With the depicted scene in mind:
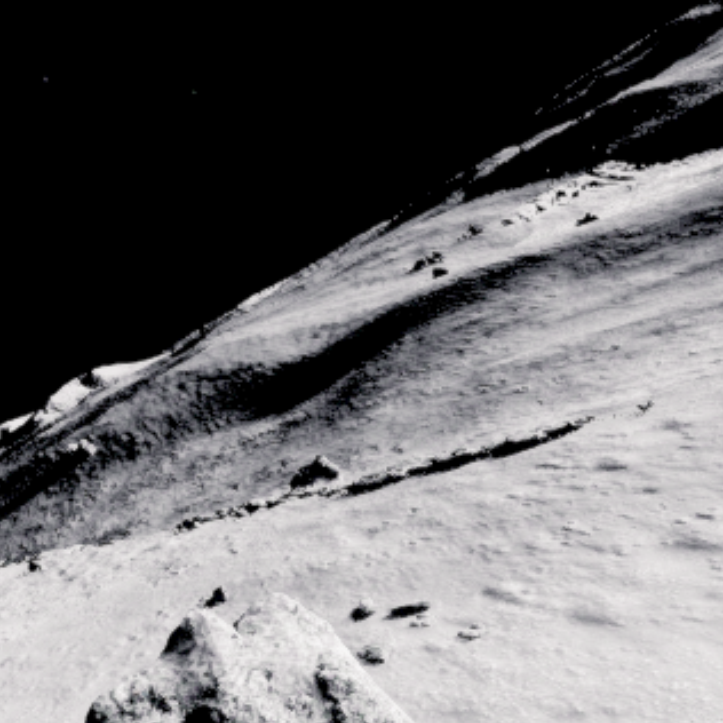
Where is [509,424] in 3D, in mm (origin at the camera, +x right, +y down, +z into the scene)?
(7711, 3385, 40983)

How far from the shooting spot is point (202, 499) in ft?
235

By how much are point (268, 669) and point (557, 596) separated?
7.59 metres

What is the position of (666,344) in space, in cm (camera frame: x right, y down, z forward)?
(1625, -97, 4196)

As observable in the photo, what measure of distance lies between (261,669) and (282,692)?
323mm

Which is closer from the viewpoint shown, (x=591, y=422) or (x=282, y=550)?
(x=282, y=550)

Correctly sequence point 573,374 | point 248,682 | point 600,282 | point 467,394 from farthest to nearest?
1. point 600,282
2. point 467,394
3. point 573,374
4. point 248,682

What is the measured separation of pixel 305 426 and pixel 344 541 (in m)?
58.7

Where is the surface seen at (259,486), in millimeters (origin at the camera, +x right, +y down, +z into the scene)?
(-9021, 10717, 62665)

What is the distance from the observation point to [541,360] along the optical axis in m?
51.6

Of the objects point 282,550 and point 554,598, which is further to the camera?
point 282,550

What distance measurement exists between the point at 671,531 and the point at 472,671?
598 cm

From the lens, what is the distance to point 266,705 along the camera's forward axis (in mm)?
7317

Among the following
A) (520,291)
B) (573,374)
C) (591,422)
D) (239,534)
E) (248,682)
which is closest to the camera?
(248,682)

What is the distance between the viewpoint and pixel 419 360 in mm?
74746

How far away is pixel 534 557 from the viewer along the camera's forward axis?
16.0m

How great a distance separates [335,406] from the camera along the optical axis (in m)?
79.1

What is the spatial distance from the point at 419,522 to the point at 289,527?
5.67 m

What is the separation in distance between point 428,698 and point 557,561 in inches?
216

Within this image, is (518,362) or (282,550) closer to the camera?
(282,550)

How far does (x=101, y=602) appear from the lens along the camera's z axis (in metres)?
20.9

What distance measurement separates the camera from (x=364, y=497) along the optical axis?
81.8ft

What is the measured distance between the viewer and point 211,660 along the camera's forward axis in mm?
7757
